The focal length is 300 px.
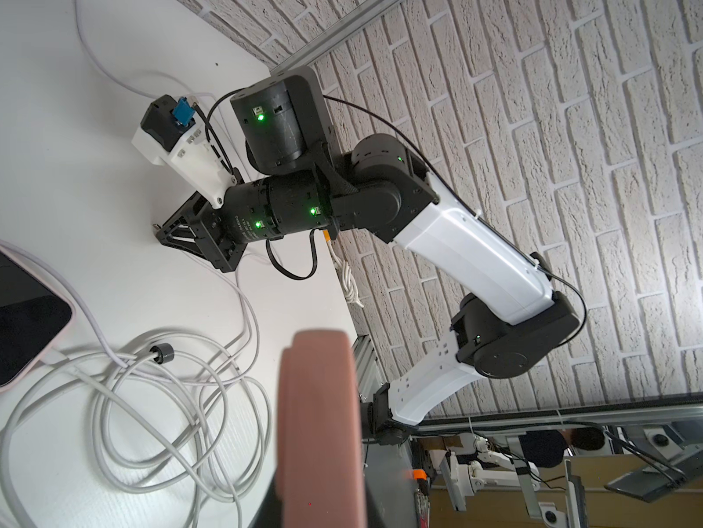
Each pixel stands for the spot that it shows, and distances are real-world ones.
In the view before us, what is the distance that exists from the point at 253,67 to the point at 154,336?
0.597 meters

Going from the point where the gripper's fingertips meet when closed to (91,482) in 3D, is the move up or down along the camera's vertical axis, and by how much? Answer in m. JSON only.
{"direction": "down", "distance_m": 0.108}

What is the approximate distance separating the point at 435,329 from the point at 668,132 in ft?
1.855

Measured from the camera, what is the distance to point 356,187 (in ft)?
0.866

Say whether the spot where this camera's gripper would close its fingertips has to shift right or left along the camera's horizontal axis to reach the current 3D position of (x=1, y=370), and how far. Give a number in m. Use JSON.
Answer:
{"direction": "left", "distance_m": 0.229}

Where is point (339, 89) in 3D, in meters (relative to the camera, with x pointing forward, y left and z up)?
(0.751, 0.036, 0.405)

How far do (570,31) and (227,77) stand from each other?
0.656 meters

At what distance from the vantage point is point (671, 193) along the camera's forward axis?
2.097 ft

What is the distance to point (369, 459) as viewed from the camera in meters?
0.656

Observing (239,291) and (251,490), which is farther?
(239,291)

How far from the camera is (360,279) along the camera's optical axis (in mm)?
846

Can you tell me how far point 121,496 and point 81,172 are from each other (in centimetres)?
27.7

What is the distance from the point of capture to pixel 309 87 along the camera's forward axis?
8.94 inches

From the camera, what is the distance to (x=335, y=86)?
2.466ft

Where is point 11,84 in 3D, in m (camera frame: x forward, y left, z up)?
(0.230, 0.295, 0.146)

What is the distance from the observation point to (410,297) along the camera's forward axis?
81.8 cm

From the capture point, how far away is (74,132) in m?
0.266

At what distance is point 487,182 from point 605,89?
23.9 cm

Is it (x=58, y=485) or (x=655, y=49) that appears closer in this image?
(x=58, y=485)

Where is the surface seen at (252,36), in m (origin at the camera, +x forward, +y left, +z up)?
(0.609, 0.210, 0.441)

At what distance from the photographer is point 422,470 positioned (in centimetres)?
93.4

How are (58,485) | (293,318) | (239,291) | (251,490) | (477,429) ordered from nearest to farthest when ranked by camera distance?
1. (58,485)
2. (251,490)
3. (239,291)
4. (293,318)
5. (477,429)

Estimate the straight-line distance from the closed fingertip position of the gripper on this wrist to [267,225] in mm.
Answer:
233

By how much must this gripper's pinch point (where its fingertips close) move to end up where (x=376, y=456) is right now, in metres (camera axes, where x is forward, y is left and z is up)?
(0.596, -0.064, -0.367)

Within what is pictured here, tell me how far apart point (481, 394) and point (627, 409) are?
290 mm

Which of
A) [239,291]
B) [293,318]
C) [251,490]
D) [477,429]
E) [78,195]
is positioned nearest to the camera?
[78,195]

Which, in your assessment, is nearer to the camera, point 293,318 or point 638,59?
point 293,318
